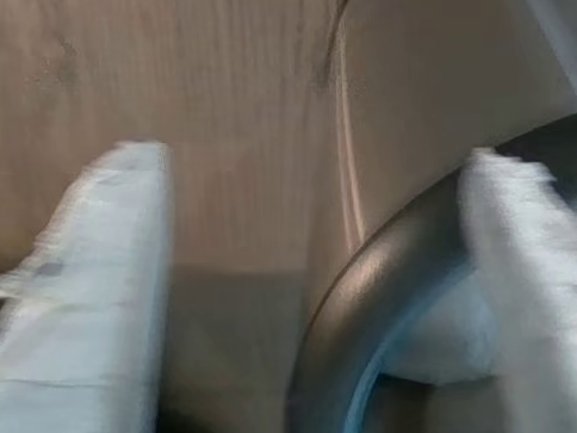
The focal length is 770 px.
What's the range from the camera to the surface at (x=235, y=216)?
a. 396 mm b. 281 mm c. 558 mm d. 787 mm
c.
Tell me the distance between the surface at (x=297, y=53) and the surface at (x=23, y=22).
a. 132 mm b. 188 mm
b.
How far are the surface at (x=235, y=216) and the surface at (x=25, y=191) from each other?
a. 161 mm b. 341 mm
a.
Compare the depth of the surface at (x=216, y=345) and the surface at (x=297, y=53). Which is farther?
a. the surface at (x=297, y=53) b. the surface at (x=216, y=345)
b.
Check: the surface at (x=25, y=191) nearer than 1000 mm to camera?
a. No b. Yes
b.
Find the depth of the surface at (x=23, y=22).
a. 974 mm b. 516 mm
b.
Please report the distance between the lens and the surface at (x=213, y=373).
a. 621 mm b. 1296 mm c. 298 mm d. 2704 mm
a.
How far are the surface at (x=213, y=373) and the surface at (x=235, y=260) from each other?
a. 108 mm b. 24 mm c. 226 mm d. 51 mm
a.
